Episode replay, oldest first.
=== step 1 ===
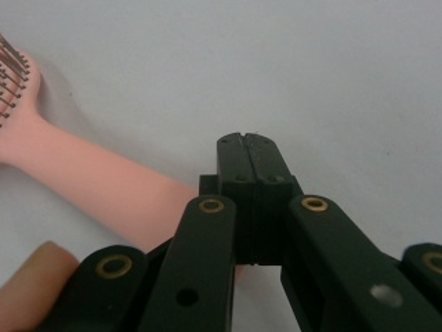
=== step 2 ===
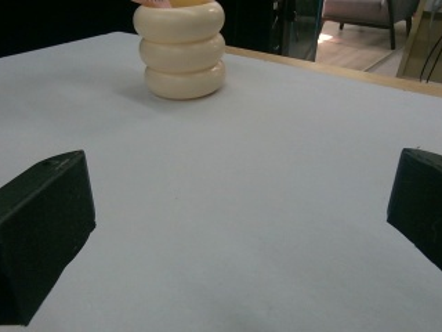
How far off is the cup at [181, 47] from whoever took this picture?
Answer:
0.321 m.
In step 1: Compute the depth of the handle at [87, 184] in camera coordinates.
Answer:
0.118 m.
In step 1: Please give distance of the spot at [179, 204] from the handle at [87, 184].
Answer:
0.043 m.
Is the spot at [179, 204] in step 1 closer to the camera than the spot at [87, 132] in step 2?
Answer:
Yes.
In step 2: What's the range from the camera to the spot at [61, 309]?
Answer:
0.152 m.
